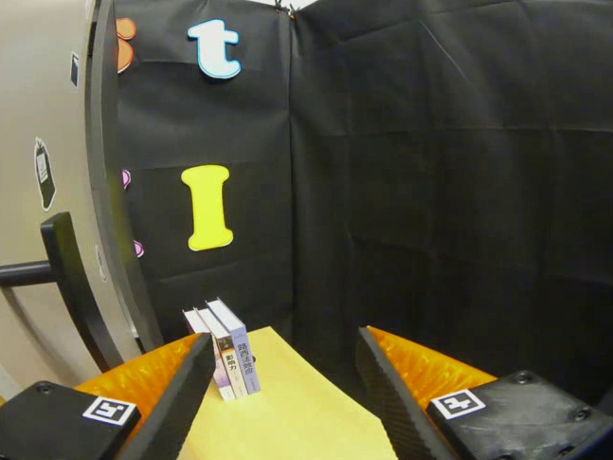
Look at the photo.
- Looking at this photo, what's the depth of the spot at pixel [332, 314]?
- roughly 1040 mm
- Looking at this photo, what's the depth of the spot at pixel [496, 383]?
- roughly 76 mm
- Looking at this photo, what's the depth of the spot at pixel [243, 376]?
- roughly 653 mm
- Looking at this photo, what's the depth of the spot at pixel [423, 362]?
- roughly 111 mm
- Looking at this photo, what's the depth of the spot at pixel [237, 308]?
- roughly 1005 mm
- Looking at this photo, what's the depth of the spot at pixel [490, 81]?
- roughly 507 mm
